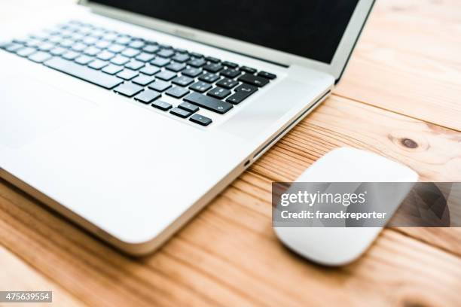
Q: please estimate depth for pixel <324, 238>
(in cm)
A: ~37.3 cm
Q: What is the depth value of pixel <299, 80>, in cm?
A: ~52.6 cm
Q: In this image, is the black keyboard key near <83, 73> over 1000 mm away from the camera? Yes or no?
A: no
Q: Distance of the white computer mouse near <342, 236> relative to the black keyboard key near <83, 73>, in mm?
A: ~304 mm
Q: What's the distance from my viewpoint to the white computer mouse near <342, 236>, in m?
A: ~0.374 m
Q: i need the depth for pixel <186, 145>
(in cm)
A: ~43.8 cm
